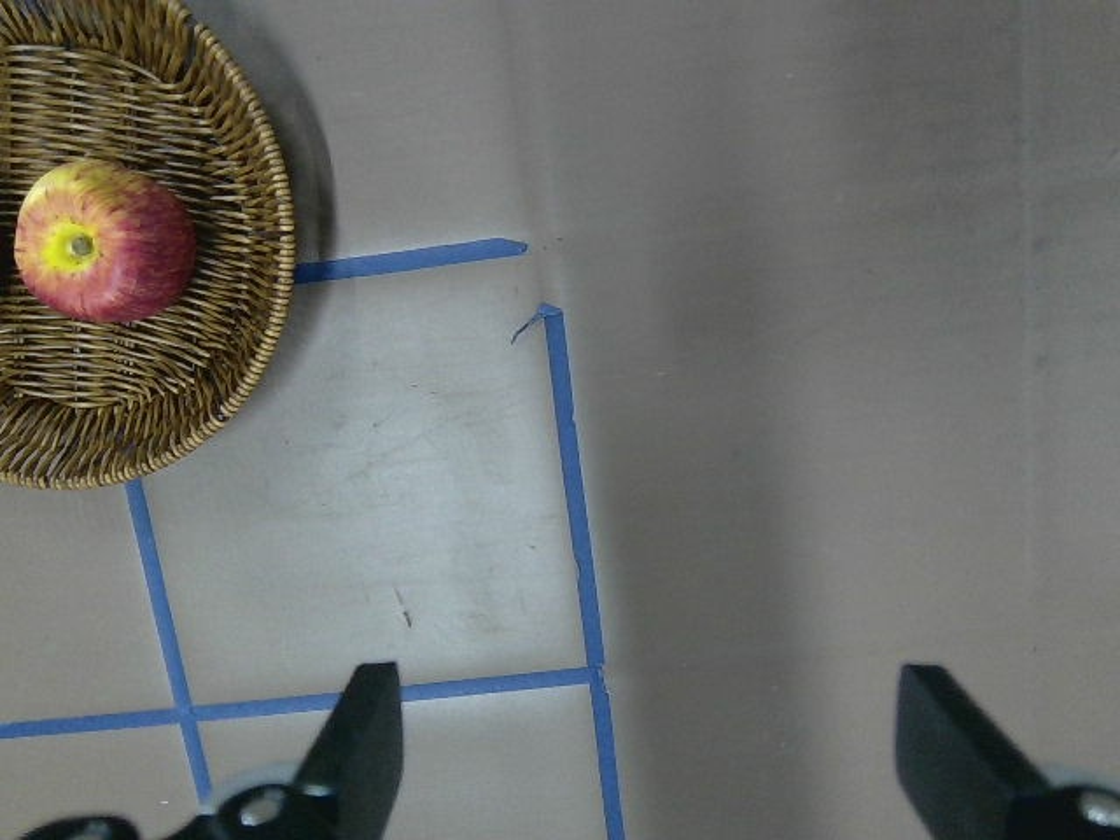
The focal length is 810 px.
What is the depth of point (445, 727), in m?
0.456
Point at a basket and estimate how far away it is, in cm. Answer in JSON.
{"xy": [228, 368], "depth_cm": 40.4}
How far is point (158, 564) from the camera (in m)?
0.442
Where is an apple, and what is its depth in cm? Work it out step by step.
Pixel: (100, 242)
Opposite edges: (90, 321), (121, 168)
Size in pixels = sqrt((121 - 90)^2 + (321 - 168)^2) = 156 px
Actual size: about 6.8 cm
Distance from the camera = focal length * actual size / size in pixels = 810 * 6.8 / 156 = 35.3 cm
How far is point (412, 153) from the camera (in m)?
0.400
